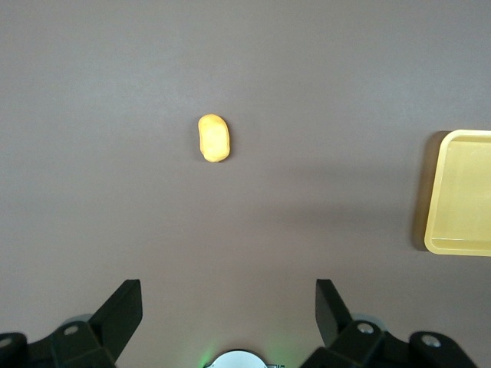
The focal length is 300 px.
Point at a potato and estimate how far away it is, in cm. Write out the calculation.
Position in the image: (213, 137)
Edge pixels: (213, 113), (215, 161)
Apparent size = √((215 − 213)² + (161 − 113)²) = 48 px
Actual size ≈ 9.1 cm
Depth = focal length × actual size ÷ apparent size = 300 × 9.1 ÷ 48 = 56.9 cm
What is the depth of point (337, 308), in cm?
12.1
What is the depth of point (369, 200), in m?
0.624
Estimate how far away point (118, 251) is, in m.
0.659
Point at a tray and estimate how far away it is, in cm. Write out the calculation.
Position in the image: (460, 191)
Edge pixels: (457, 130), (457, 254)
Apparent size = 254 − 130 = 124 px
Actual size ≈ 25.8 cm
Depth = focal length × actual size ÷ apparent size = 300 × 25.8 ÷ 124 = 62.4 cm
